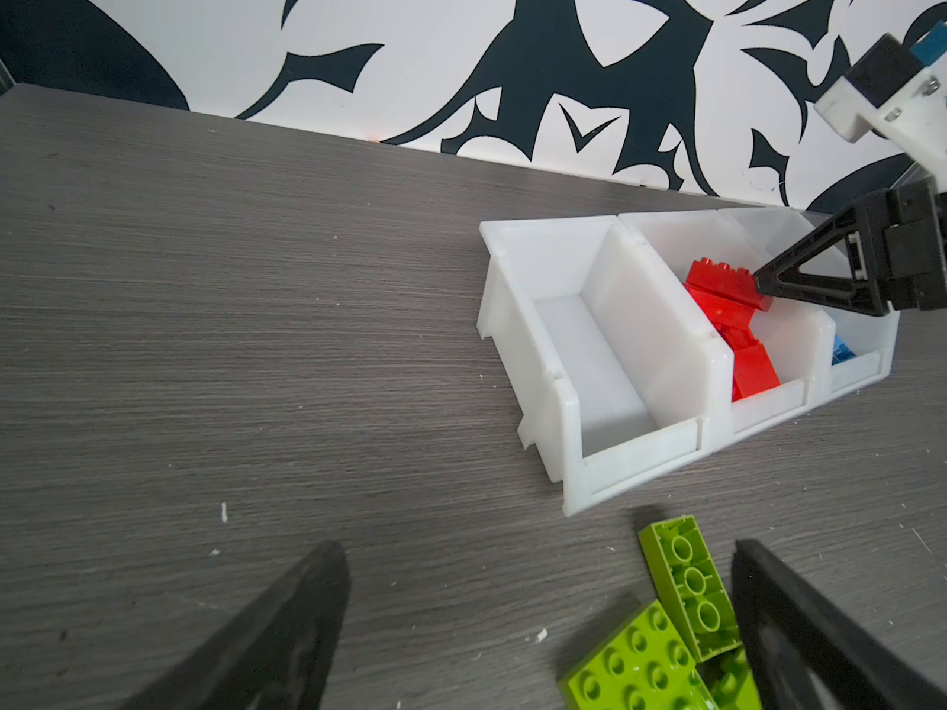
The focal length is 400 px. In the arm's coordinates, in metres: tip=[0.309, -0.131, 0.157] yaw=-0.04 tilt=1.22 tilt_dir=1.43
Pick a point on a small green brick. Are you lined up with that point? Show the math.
Small green brick: at (735, 684)
Where the gripper would land if it went straight down: (457, 653)
Offset right in the image ≈ 0.136 m
Offset up in the image ≈ -0.013 m
Image right, in the arm's axes = (cos(yaw), sin(yaw)) = (cos(-0.04), sin(-0.04)) = (0.999, -0.040)
Image up, in the arm's axes = (-sin(yaw), cos(yaw)) = (0.040, 0.999)
Move = offset right · image right + offset up · image up = 0.136 · (0.999, -0.040) + (-0.013) · (0.040, 0.999) = (0.135, -0.018) m
Target = tip + move = (0.309, -0.131) + (0.135, -0.018) = (0.444, -0.149) m
Length of the move = √(0.135² + (-0.018)²) = 0.136 m
Lined up (within 0.02 m)? 0.136 ≥ 0.02, so no
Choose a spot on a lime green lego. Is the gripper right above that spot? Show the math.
Lime green lego: at (683, 573)
Where the gripper would land if it went straight down: (457, 653)
Offset right in the image ≈ 0.123 m
Offset up in the image ≈ 0.035 m
Image right, in the arm's axes = (cos(yaw), sin(yaw)) = (cos(-0.04), sin(-0.04)) = (0.999, -0.040)
Image up, in the arm's axes = (-sin(yaw), cos(yaw)) = (0.040, 0.999)
Move = offset right · image right + offset up · image up = 0.123 · (0.999, -0.040) + 0.035 · (0.040, 0.999) = (0.124, 0.030) m
Target = tip + move = (0.309, -0.131) + (0.124, 0.030) = (0.433, -0.101) m
Length of the move = √(0.124² + 0.030²) = 0.128 m
Lined up (within 0.02 m)? 0.128 ≥ 0.02, so no
